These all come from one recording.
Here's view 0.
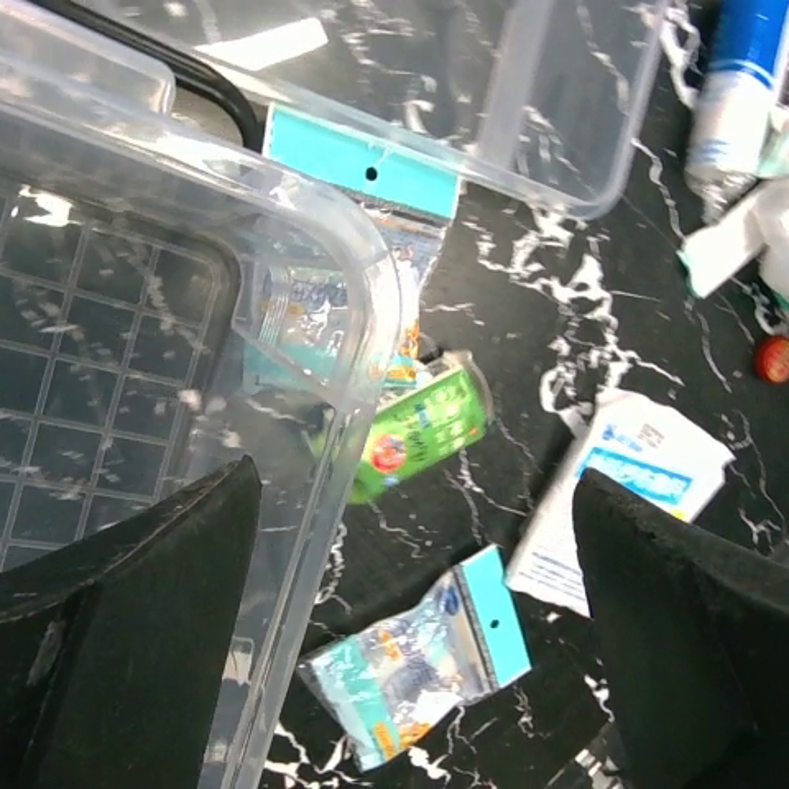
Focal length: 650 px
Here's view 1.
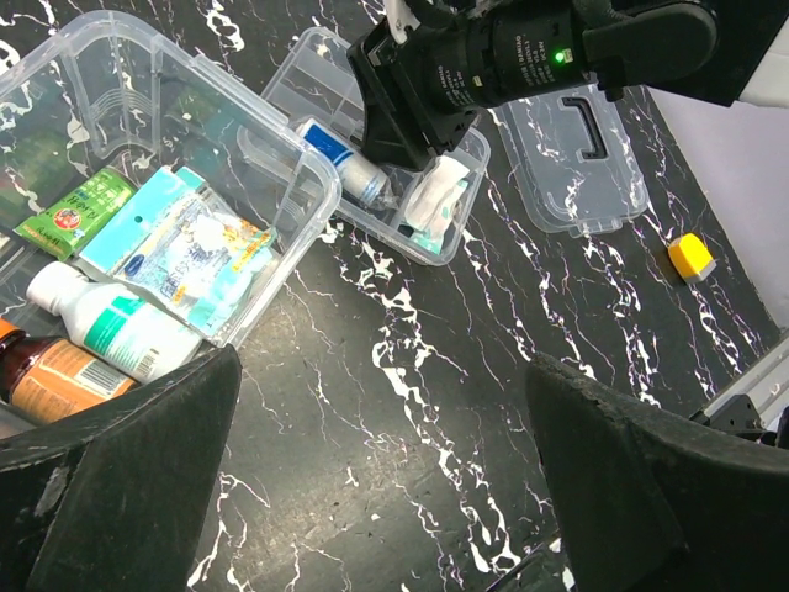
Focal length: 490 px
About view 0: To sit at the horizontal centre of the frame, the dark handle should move right.
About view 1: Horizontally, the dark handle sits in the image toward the right.
